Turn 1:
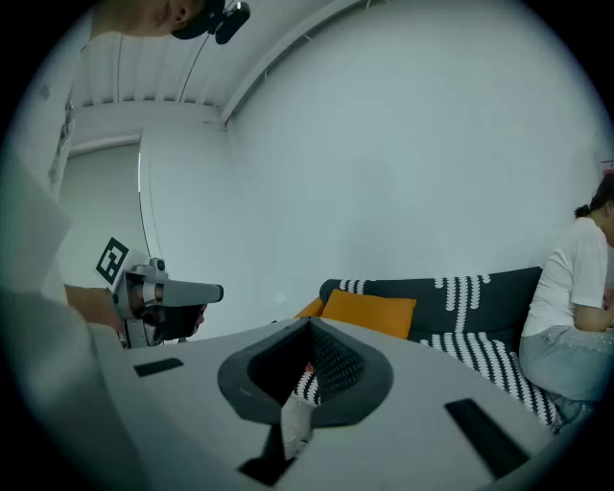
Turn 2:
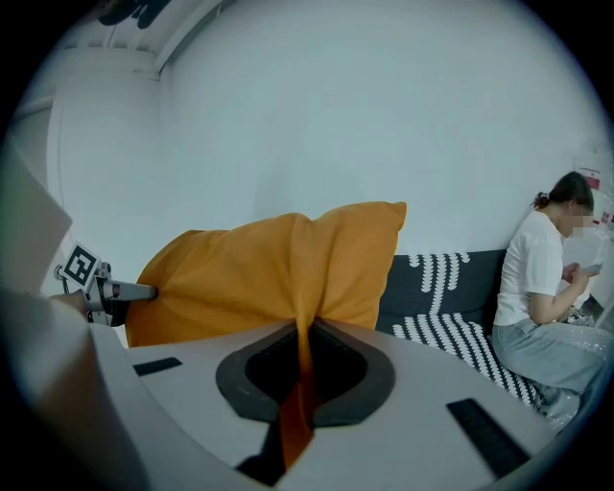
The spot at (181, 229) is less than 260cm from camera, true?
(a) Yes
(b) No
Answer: a
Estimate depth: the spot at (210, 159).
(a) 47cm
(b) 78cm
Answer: b
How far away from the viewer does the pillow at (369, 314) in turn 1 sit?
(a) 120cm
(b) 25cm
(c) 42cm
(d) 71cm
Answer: d
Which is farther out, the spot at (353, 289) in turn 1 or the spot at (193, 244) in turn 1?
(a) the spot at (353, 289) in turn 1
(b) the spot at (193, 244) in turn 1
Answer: b
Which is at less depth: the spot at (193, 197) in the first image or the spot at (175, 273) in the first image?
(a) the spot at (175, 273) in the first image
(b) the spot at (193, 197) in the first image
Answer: a
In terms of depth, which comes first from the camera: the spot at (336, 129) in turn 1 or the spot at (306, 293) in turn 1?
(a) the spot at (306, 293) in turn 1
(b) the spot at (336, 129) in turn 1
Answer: b
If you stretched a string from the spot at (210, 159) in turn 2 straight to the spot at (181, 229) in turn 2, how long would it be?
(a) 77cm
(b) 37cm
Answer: a
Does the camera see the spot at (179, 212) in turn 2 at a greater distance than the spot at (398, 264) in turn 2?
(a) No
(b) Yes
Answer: b
